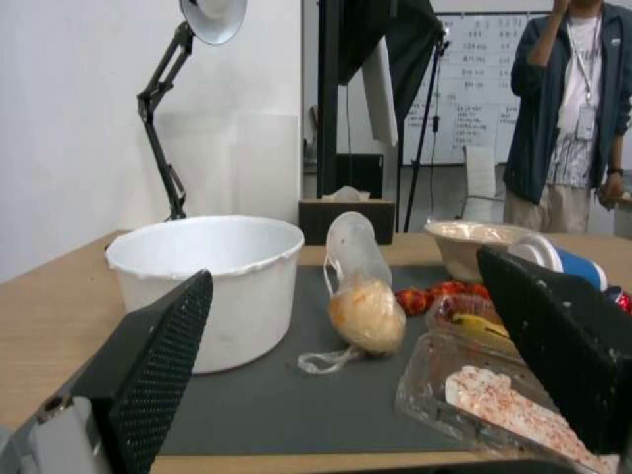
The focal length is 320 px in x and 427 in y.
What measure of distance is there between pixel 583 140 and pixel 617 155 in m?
0.19

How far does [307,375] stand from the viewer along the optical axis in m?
0.32

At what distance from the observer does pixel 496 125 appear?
260.3cm

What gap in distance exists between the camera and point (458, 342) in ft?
1.08

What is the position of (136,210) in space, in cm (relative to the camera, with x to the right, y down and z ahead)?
(-46.5, -5.9, 82.3)

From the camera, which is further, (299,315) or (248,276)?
(299,315)

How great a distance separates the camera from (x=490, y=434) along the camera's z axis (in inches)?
9.86

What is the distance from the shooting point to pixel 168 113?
0.78 meters

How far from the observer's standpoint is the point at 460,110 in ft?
8.43

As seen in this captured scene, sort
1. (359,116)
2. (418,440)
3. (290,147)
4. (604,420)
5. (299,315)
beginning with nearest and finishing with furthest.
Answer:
(604,420), (418,440), (299,315), (290,147), (359,116)

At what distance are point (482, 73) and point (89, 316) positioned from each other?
2860 mm

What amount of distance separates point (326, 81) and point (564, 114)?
1.16m

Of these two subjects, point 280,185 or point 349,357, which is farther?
point 280,185

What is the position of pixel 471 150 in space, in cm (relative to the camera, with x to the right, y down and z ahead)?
(112.7, -50.0, 234.9)

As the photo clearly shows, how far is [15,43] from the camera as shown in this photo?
2.426ft

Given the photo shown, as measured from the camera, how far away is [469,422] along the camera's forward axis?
25.8cm

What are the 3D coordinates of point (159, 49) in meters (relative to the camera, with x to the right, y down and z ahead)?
(-0.375, -0.343, 0.758)

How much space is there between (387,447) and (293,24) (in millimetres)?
726

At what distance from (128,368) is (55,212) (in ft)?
3.21

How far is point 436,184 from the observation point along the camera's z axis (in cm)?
289.8

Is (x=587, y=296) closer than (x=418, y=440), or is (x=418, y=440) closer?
(x=587, y=296)

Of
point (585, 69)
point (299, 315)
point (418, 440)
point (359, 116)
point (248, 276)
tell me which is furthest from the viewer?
point (359, 116)

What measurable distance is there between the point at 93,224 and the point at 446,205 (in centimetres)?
275.9
